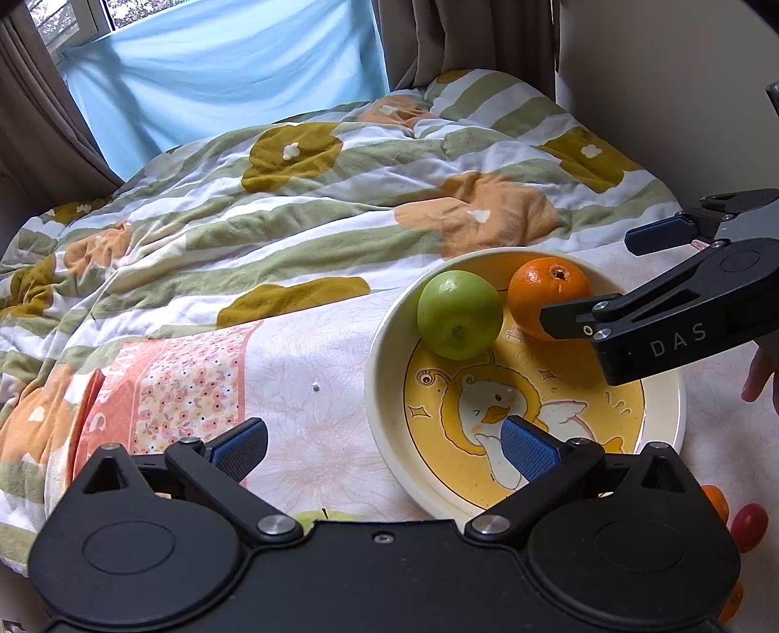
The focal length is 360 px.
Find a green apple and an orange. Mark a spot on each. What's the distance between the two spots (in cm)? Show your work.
Green apple: at (458, 308), depth ≈ 20.4 cm
Orange: at (542, 282), depth ≈ 20.7 cm
Offset across the image ≈ 5.8 cm
Depth offset = 20.7 − 20.4 = 0.3 cm
Total distance = √(offset across the image² + depth offset²) = √(5.8² + 0.3²) = 5.8 cm
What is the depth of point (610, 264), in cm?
27.1
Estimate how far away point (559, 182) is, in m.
0.60
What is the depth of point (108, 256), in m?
0.69
